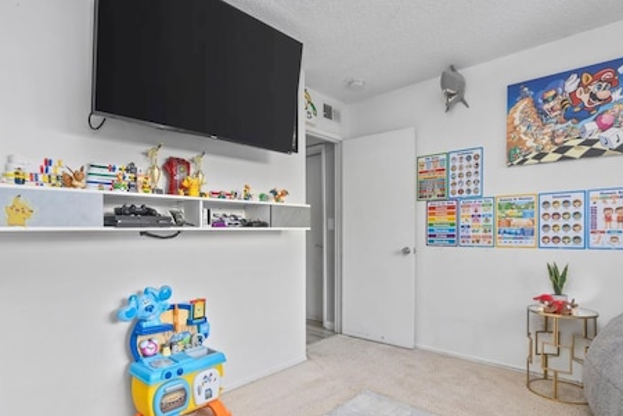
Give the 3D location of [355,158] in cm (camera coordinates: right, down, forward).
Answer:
(42, -47, 378)

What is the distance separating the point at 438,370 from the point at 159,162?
7.98 feet

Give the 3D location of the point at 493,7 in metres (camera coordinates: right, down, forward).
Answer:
(1.07, -1.18, 2.36)

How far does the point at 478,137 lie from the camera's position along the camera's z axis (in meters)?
3.12

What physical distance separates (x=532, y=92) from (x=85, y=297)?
10.4 ft

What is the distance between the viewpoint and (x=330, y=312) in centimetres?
414

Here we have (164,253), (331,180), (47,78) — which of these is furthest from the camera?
(331,180)

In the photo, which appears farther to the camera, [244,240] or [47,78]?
[244,240]

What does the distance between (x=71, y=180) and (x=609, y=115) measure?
3.18 m

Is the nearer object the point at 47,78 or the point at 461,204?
the point at 47,78

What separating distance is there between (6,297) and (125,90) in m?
1.06

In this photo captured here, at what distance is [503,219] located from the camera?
2.97 metres

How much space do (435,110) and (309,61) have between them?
1.17 meters

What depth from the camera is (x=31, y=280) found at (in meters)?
1.68

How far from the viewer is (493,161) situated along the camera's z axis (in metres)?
3.04

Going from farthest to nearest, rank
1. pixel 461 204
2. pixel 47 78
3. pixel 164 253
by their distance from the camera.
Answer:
pixel 461 204
pixel 164 253
pixel 47 78

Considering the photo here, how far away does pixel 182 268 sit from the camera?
7.32ft

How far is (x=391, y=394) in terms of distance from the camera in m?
2.40

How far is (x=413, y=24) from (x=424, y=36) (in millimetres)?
200

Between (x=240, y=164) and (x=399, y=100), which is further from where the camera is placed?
(x=399, y=100)

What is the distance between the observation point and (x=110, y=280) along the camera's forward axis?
1921 mm

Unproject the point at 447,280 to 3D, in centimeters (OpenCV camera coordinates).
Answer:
(115, 62, 323)

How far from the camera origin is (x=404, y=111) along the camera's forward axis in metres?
3.57
